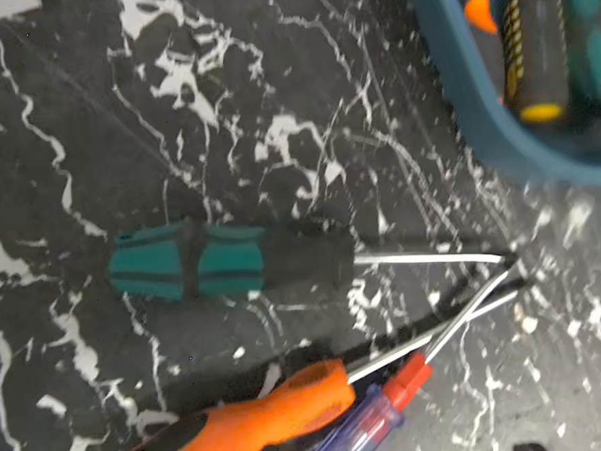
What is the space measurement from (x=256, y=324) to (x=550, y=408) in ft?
0.469

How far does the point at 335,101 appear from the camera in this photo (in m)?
0.222

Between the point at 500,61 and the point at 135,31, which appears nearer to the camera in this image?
the point at 500,61

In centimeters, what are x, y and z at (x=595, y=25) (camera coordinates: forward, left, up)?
(18.3, -13.4, 8.6)

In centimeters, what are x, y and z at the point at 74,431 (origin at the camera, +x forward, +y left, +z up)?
(21.6, 8.7, -7.8)

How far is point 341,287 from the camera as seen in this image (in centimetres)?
19.2

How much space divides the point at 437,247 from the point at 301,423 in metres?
0.093

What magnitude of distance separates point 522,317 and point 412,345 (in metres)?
0.058

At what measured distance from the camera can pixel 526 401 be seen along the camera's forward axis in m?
0.202

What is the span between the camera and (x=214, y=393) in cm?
21.4

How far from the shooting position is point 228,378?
214 mm

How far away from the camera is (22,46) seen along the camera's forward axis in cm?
23.3

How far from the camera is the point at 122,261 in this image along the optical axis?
0.639 feet

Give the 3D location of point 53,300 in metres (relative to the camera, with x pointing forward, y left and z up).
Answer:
(0.222, 0.098, -0.029)

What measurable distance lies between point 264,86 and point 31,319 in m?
0.134

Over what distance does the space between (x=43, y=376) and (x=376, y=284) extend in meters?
0.141

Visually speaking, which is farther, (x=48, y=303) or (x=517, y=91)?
(x=48, y=303)

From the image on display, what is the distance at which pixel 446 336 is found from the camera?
0.196m

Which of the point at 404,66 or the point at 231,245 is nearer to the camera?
the point at 231,245

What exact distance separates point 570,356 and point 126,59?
9.65 inches

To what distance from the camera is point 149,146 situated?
0.225 metres
